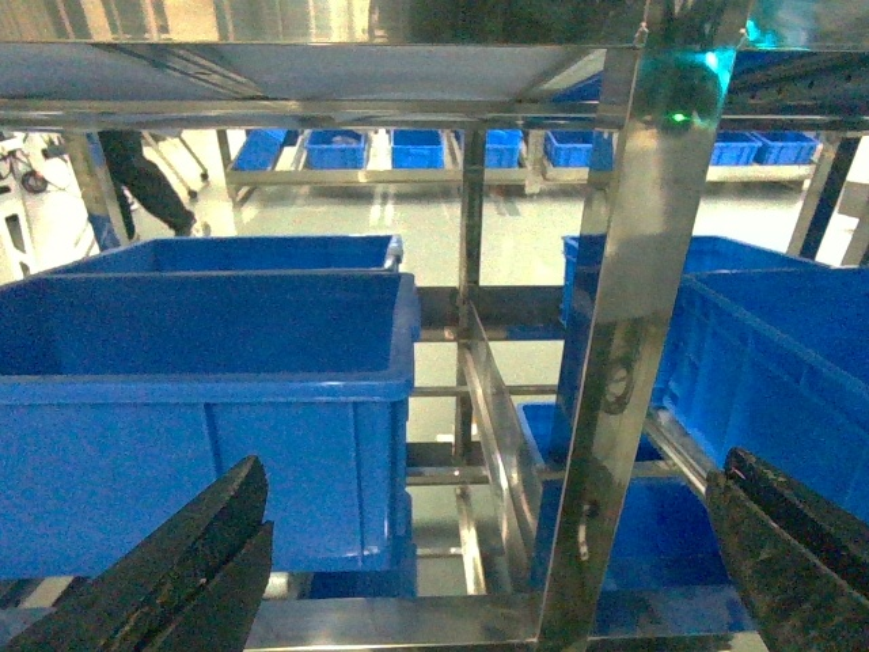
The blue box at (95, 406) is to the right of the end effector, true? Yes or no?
no

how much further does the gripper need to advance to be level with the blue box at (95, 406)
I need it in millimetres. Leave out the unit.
221

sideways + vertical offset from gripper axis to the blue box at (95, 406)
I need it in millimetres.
left: 244 and down: 157

